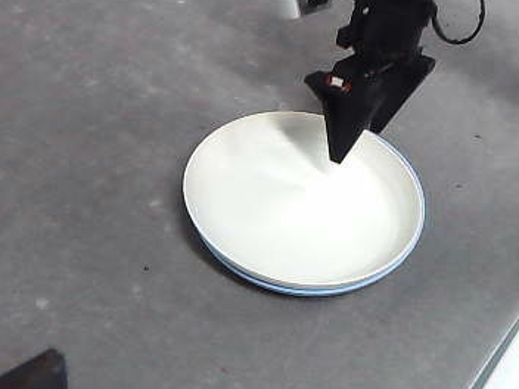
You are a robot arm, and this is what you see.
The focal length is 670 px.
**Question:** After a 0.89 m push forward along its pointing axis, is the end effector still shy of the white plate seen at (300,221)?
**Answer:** nope

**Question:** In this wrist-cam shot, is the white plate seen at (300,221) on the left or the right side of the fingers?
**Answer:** The answer is left.

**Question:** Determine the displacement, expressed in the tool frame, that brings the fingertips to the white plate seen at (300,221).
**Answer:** You'd move 0.015 m left, 0.144 m down and 0.425 m forward.

